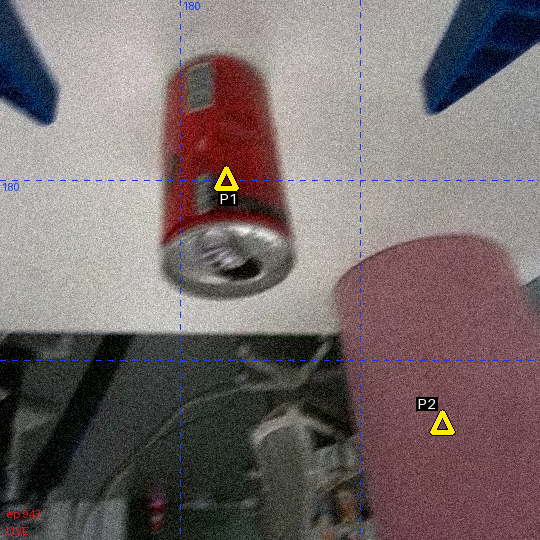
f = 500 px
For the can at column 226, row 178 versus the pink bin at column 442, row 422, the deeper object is the pink bin.
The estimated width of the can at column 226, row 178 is 0.050 metres.
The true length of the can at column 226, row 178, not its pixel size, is 0.112 metres.
